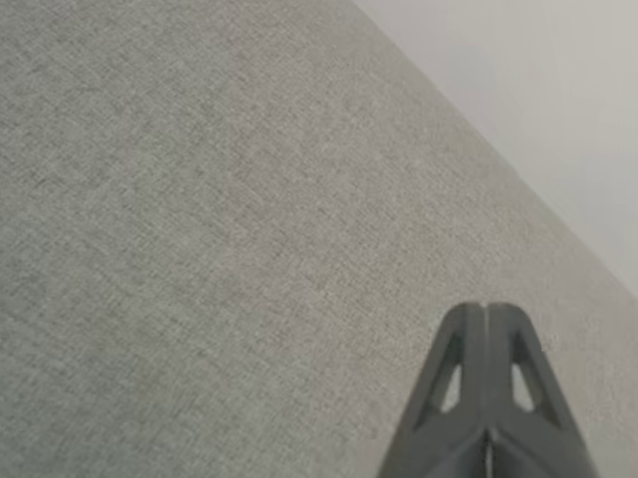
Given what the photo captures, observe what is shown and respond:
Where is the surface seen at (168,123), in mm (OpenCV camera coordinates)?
(-51, -41, 262)

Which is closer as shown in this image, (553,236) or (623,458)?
(623,458)

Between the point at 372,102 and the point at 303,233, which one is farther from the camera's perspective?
the point at 372,102

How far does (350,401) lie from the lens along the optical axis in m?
0.234

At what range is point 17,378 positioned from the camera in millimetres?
182

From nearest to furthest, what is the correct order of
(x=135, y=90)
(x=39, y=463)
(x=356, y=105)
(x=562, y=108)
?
(x=39, y=463), (x=135, y=90), (x=356, y=105), (x=562, y=108)

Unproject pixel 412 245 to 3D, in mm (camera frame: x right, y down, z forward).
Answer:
(42, 3, 307)

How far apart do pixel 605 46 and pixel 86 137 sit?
500 millimetres

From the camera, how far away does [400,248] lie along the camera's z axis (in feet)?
0.986

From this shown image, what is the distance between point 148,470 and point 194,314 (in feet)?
0.163

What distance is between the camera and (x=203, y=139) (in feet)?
0.875

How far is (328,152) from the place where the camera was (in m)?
0.312

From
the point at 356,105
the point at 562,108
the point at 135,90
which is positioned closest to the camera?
the point at 135,90

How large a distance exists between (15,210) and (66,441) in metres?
0.066

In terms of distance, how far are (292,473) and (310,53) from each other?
225 mm

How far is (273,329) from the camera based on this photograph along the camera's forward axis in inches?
9.18

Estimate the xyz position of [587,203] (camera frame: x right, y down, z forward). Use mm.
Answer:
(274, -38, 660)

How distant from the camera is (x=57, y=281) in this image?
202mm

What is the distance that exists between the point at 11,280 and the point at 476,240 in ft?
0.723

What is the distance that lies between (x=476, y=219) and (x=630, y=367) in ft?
0.457

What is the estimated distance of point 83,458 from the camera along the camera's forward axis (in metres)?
0.180

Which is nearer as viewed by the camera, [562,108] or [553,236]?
[553,236]

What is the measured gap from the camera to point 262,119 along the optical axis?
296 millimetres
